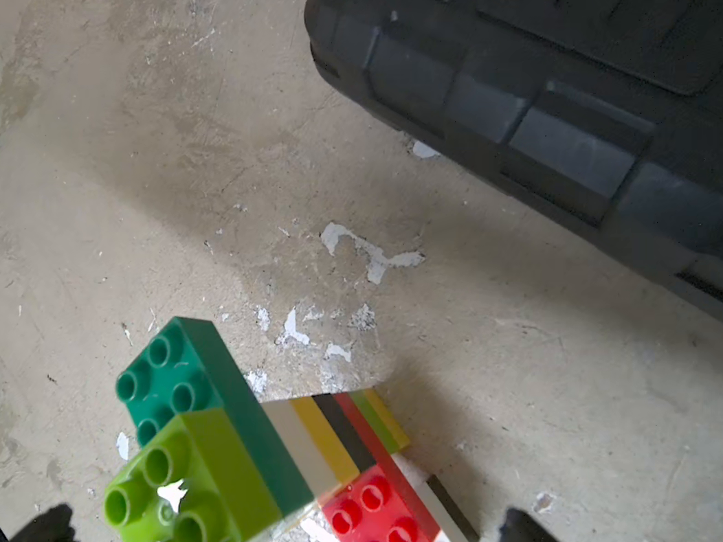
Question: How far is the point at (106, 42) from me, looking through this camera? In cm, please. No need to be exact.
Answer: 37 cm

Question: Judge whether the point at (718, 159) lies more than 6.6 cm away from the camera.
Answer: yep

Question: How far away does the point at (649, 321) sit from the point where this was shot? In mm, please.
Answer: 221 mm

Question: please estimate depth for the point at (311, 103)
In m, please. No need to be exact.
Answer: 0.29 m

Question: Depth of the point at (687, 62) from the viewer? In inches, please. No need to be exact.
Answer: 6 in

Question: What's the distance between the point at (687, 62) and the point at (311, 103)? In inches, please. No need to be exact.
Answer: 7 in

